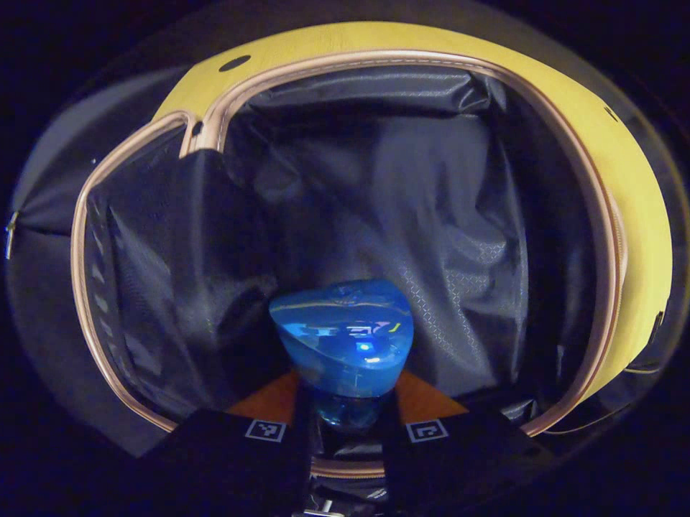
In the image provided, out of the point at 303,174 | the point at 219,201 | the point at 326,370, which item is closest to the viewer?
the point at 326,370

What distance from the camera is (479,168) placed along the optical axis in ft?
0.44

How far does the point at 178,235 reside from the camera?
105 millimetres

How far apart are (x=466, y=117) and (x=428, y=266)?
0.14m

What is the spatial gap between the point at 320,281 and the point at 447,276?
80mm

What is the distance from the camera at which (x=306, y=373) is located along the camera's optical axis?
0.09 meters

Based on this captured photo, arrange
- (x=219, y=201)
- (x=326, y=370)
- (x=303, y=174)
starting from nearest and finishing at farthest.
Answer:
(x=326, y=370)
(x=219, y=201)
(x=303, y=174)

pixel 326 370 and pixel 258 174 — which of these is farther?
pixel 258 174

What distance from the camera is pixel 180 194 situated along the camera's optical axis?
106 mm

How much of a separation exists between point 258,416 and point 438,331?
0.12 m

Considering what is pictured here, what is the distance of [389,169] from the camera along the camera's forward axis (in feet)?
0.47

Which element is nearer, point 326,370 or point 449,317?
point 326,370

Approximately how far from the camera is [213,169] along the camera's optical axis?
0.11 meters

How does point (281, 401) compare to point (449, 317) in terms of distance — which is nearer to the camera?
point (281, 401)

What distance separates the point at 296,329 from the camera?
8.6cm

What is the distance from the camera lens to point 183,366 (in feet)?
0.39

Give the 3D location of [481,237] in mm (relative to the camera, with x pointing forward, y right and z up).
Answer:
(134, 90, 16)

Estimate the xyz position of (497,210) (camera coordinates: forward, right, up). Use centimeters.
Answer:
(12.9, 10.2, 3.8)

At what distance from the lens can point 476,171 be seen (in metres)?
0.13

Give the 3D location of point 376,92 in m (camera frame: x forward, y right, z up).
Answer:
(0.118, 0.020, 0.129)

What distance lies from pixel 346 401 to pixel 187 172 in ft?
0.54

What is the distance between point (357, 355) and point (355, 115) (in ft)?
0.55

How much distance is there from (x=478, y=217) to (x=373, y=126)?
0.337 feet
